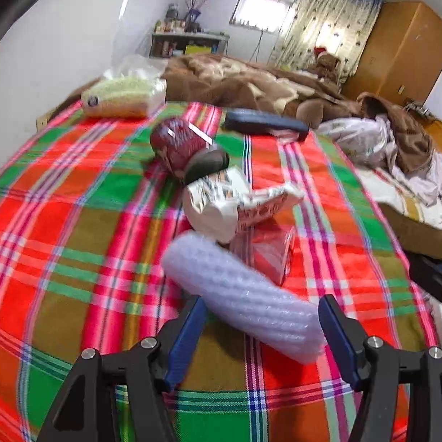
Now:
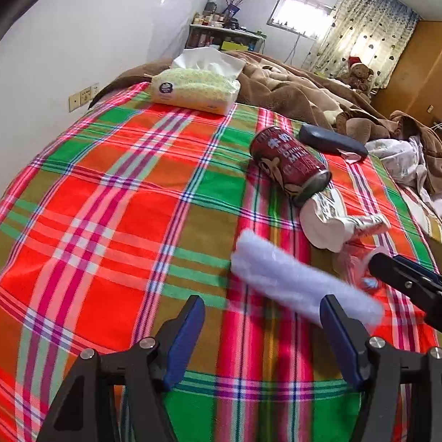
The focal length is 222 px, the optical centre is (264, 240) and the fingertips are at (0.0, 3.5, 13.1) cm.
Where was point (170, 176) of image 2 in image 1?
[75, 185]
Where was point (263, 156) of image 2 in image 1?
[157, 148]
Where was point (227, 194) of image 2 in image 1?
[120, 193]
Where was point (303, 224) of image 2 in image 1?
[187, 213]
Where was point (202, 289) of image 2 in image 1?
[75, 284]
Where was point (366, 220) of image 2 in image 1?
[258, 196]
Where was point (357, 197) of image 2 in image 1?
[282, 177]
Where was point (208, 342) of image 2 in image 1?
[74, 332]
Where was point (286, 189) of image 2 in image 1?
[178, 178]
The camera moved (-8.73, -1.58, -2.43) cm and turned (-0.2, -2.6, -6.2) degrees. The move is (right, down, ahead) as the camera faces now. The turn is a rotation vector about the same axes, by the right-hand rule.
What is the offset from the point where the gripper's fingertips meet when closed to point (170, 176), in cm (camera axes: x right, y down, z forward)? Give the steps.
In image 1: (75, 185)
Lens distortion: too large to triangulate
Depth ≈ 19.0 cm
Right of the camera ≈ -8.8 cm
Down from the camera ≈ -6.0 cm
Offset = (right, down, depth) − fingertips = (-8.8, -6.0, 19.0) − (0.0, 3.5, 13.1) = (-8.8, -9.5, 5.9) cm
Between the fingers? no
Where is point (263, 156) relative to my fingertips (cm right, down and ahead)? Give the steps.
In image 1: (157, 148)
Lens distortion: too large to triangulate
Depth ≈ 21.9 cm
Right of the camera ≈ 0.0 cm
Down from the camera ≈ -8.7 cm
Offset = (right, down, depth) − fingertips = (0.0, -8.7, 21.9) − (0.0, 3.5, 13.1) = (0.0, -12.2, 8.8) cm
Between the fingers? no
